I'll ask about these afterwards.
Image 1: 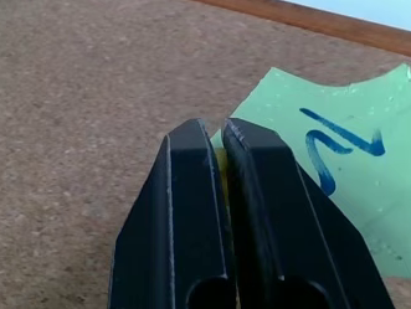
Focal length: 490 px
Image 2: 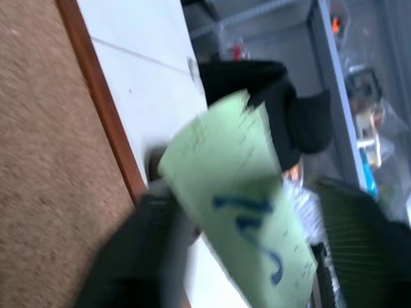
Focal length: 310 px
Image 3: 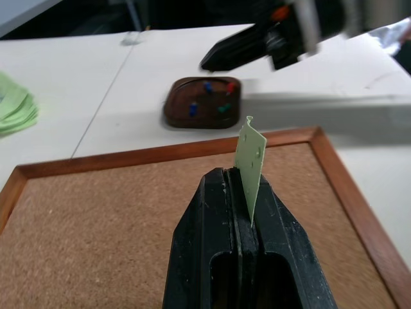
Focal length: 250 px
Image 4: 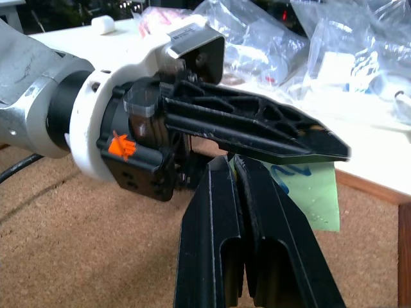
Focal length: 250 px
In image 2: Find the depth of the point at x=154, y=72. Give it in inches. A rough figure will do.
Maybe 13 inches.
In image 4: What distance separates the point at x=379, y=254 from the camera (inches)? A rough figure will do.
Approximately 7 inches.
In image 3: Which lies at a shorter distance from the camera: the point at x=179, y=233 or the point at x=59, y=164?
Looks like the point at x=179, y=233.
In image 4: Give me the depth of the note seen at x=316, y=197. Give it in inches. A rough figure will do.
The depth is 4 inches.
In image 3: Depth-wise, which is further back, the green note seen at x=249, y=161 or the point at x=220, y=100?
The farther one is the point at x=220, y=100.
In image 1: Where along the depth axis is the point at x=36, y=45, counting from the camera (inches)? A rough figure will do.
Estimated at 9 inches.
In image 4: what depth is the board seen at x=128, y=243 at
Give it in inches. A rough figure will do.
7 inches or so.
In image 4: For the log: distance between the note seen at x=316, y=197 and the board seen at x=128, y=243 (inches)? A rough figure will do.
Around 5 inches.
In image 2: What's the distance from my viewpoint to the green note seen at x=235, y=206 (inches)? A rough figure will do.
4 inches or so.
